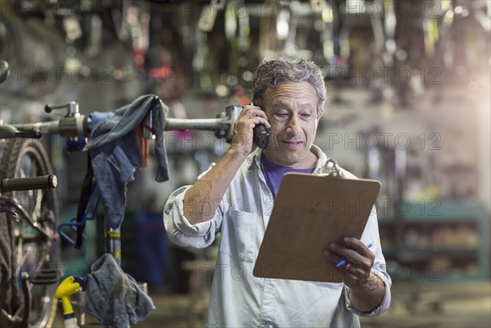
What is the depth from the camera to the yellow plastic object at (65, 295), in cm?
281.8
